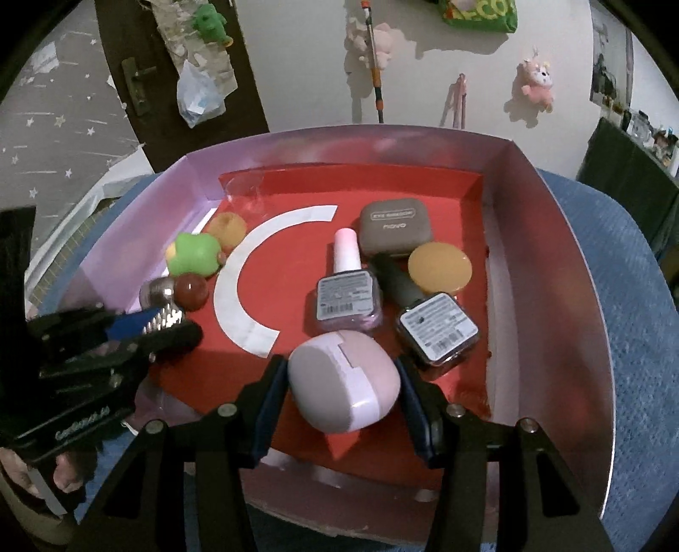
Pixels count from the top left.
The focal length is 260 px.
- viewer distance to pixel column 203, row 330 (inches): 6.3
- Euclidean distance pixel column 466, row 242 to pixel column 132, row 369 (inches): 8.5
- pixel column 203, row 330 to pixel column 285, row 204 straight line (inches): 5.3
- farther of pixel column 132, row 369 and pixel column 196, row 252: pixel column 196, row 252
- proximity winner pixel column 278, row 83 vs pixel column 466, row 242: pixel column 466, row 242
